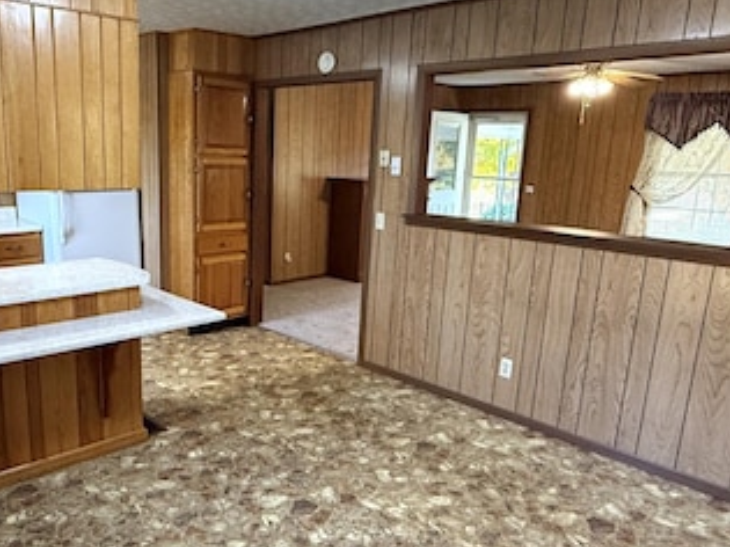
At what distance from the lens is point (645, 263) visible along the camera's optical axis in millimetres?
3210

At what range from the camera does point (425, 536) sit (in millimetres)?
2534

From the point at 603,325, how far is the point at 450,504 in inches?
49.0

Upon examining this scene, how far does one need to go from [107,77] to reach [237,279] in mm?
2634

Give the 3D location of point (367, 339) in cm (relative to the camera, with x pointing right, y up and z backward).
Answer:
(-2, -46, -437)

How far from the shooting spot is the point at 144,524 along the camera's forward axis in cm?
241

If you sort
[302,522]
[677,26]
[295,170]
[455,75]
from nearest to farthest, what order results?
[302,522], [677,26], [455,75], [295,170]

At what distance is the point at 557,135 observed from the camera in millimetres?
6395

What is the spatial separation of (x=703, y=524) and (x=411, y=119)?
8.38 ft

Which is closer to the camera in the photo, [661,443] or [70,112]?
[70,112]

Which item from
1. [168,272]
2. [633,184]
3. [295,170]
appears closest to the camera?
[168,272]

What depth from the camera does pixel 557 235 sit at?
3.46 metres

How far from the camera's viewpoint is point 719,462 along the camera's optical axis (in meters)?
3.07

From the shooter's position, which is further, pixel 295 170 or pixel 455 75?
pixel 295 170

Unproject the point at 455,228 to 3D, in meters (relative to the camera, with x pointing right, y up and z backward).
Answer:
(0.50, 0.27, -3.84)

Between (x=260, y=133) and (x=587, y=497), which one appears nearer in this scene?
(x=587, y=497)

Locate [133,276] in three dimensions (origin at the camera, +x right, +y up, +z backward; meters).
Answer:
(-1.11, -0.02, -2.83)

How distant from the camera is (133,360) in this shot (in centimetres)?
301

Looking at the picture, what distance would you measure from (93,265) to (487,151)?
15.9 feet

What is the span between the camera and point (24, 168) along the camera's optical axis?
246 centimetres

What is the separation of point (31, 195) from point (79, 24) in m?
2.23

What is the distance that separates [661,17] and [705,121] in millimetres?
2927

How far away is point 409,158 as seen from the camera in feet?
13.1
